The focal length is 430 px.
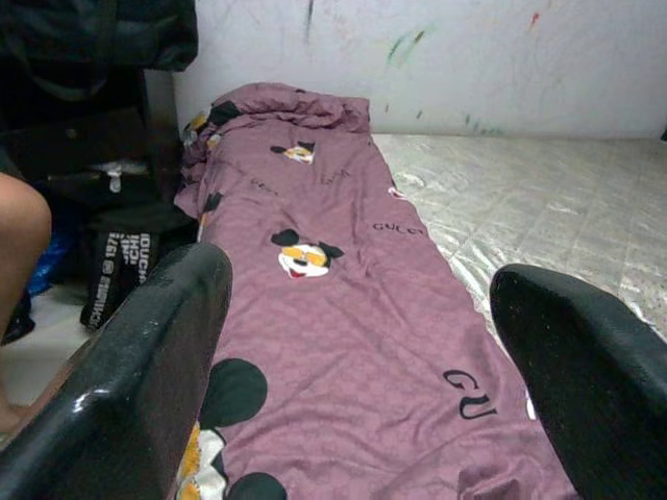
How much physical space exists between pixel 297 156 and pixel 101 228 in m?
0.503

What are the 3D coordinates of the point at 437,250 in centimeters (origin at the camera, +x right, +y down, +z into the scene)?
(19.5, 0.1, 82.0)

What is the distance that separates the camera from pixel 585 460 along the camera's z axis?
2.77 inches

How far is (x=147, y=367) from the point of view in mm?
59

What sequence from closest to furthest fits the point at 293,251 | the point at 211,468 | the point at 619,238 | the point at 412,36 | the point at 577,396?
the point at 577,396 → the point at 211,468 → the point at 293,251 → the point at 619,238 → the point at 412,36

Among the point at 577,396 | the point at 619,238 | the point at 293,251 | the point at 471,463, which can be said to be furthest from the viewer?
the point at 619,238

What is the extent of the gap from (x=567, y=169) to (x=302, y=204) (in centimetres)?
93.2

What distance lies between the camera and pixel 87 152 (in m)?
0.948

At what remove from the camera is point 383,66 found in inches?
53.40

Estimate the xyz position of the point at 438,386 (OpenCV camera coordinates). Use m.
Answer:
(0.128, 0.173, 0.531)

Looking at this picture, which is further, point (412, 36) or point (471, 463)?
point (412, 36)

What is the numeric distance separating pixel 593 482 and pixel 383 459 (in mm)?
423

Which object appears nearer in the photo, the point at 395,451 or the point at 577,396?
the point at 577,396

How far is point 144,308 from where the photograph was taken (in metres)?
0.068

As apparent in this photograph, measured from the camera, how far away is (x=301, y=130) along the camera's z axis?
4.130 feet

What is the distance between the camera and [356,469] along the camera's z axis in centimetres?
43.4

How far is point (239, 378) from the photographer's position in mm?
531

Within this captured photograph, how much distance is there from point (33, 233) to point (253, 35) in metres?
0.862

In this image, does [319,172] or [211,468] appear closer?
[211,468]

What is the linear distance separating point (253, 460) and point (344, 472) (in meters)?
0.094

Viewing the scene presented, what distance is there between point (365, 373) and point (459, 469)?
19.5 cm

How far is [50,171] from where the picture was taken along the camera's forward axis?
37.25 inches

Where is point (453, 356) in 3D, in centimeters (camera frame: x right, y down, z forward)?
(16.2, 14.8, 58.2)
